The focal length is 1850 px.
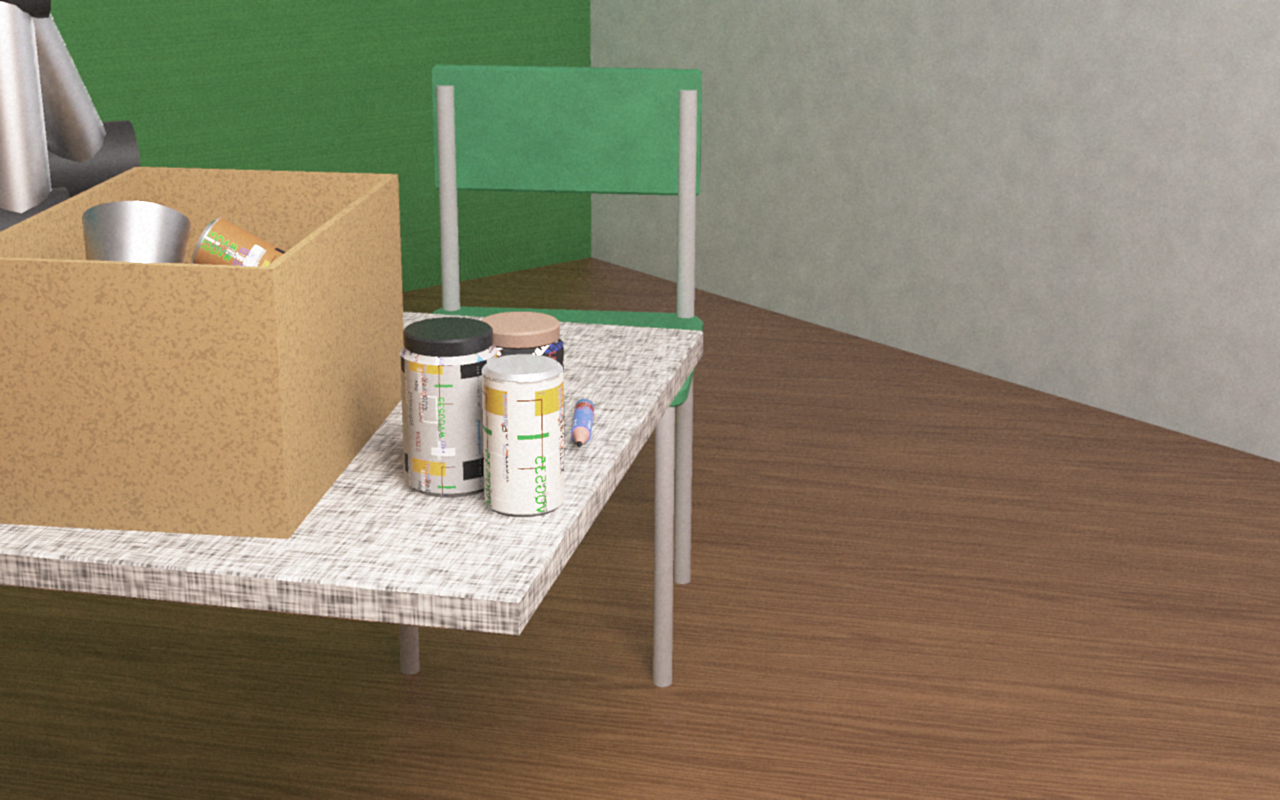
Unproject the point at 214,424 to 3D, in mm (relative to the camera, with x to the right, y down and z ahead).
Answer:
(-332, 19, 1441)

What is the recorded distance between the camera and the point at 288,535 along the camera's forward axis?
146.3 centimetres

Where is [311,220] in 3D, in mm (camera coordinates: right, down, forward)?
(-315, -172, 1772)

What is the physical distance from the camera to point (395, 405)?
1.783 meters

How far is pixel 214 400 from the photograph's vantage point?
1.435 meters

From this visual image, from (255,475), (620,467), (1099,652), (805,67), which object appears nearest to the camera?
(255,475)

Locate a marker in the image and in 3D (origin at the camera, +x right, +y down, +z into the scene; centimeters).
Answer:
(582, 422), at (-5.2, 2.1, 168.4)

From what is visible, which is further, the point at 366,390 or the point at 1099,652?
the point at 1099,652

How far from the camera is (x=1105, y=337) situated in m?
3.942

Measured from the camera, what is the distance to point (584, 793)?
242.7 cm

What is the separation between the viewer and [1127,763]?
251.0 centimetres

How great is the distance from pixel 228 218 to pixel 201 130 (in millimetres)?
2773

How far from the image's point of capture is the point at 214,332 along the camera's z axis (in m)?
1.418

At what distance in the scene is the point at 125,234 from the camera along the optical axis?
149.5cm

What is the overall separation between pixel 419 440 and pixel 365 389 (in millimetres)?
155

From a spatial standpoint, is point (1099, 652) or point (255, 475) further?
point (1099, 652)

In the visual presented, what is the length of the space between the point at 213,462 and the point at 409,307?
10.943ft

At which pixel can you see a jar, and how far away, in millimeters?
(444,404), 1522 millimeters

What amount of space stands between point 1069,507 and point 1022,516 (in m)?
0.107
